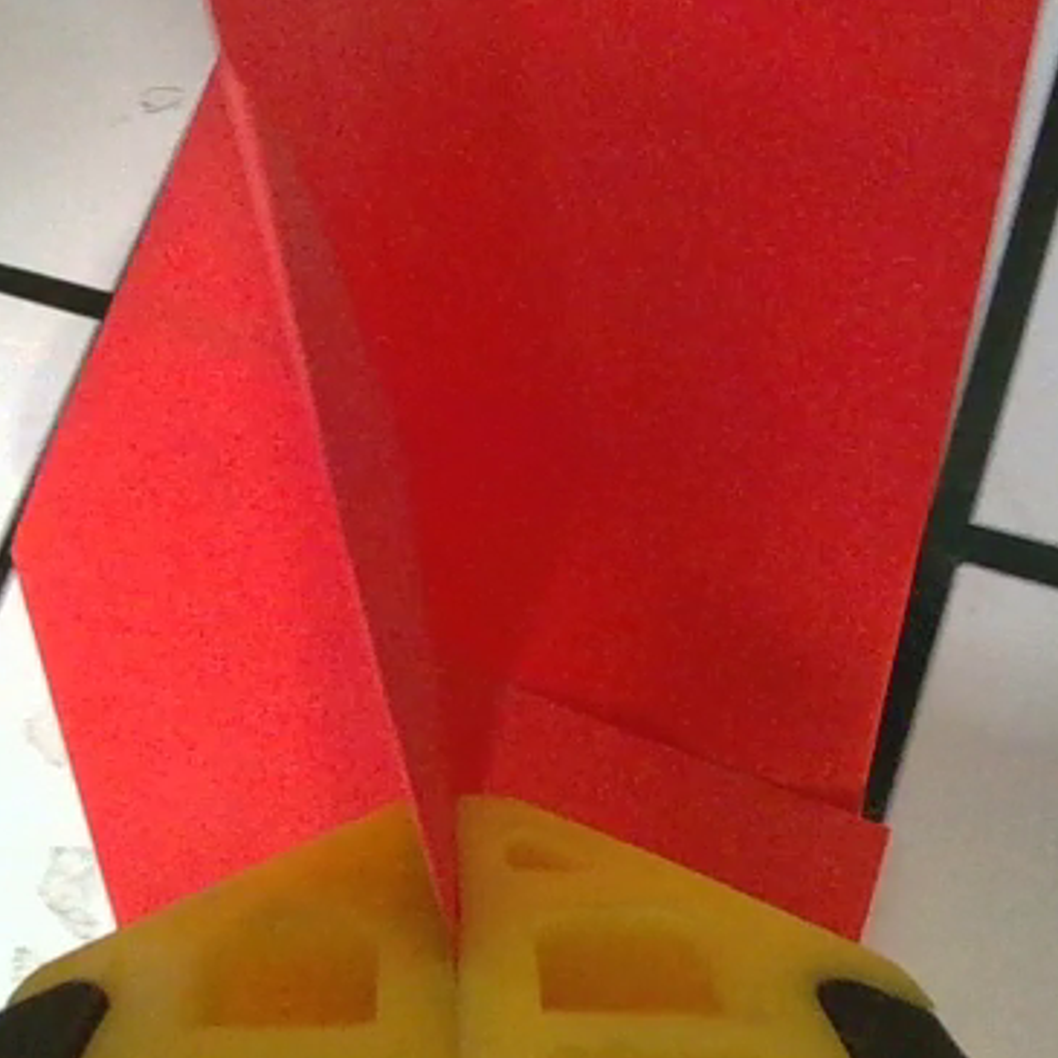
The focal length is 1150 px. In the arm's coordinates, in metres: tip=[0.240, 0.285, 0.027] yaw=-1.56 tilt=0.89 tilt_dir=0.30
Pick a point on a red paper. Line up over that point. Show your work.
Red paper: pixel (662, 227)
Spot straight below the gripper: (516, 868)
Error right in the picture ~ 0.021 m
Error up in the picture ~ 0.062 m
Picture right, in the arm's axes = (cos(yaw), sin(yaw)) = (cos(-1.56), sin(-1.56)) = (0.011, -1.000)
Picture up, in the arm's axes = (-sin(yaw), cos(yaw)) = (1.000, 0.011)
Move = error right * picture right + error up * picture up = 0.021 * (0.011, -1.000) + 0.062 * (1.000, 0.011) = (0.062, -0.020) m
Goal = tip + move = (0.240, 0.285) + (0.062, -0.020) = (0.302, 0.265) m
Length of the move = sqrt(0.062**2 + (-0.020)**2) = 0.065 m
Lined up to begin with (within 0.02 m)? 0.065 >= 0.02, so no
